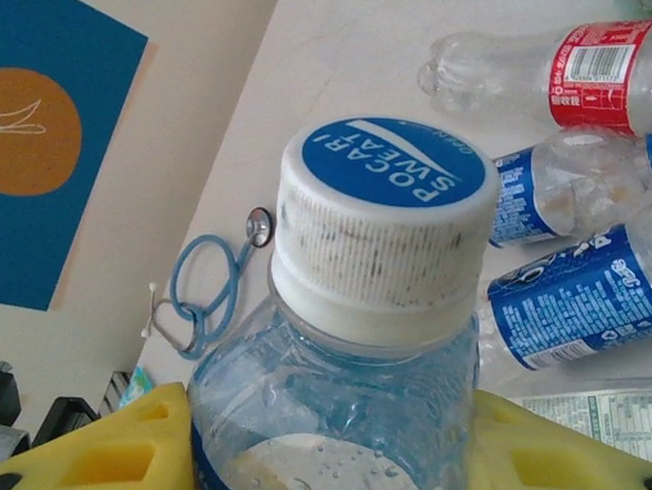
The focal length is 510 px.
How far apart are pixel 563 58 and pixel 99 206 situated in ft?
2.075

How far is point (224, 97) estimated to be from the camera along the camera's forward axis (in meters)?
0.788

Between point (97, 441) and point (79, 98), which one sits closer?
point (97, 441)

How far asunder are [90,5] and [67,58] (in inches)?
2.96

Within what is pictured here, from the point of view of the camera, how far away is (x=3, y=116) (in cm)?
62.1

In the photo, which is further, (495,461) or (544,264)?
(544,264)

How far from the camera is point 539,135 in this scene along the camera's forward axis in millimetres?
351

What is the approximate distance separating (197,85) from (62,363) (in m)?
0.459

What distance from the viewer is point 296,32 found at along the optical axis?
2.146ft

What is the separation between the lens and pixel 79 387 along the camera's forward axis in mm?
766

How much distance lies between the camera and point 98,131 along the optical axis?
0.691 m

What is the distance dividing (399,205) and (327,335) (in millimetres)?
21

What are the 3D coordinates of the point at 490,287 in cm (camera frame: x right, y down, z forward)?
(9.5, 2.5, 29.2)

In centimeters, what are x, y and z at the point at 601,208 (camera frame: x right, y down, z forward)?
(15.3, -2.0, 27.9)

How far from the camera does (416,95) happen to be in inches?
17.96

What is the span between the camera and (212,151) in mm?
799

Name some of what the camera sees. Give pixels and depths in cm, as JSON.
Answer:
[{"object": "red-label bottle", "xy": [584, 59], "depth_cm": 27.3}, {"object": "white-capped bottle", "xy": [365, 318], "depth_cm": 6.7}]

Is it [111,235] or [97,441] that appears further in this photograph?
[111,235]
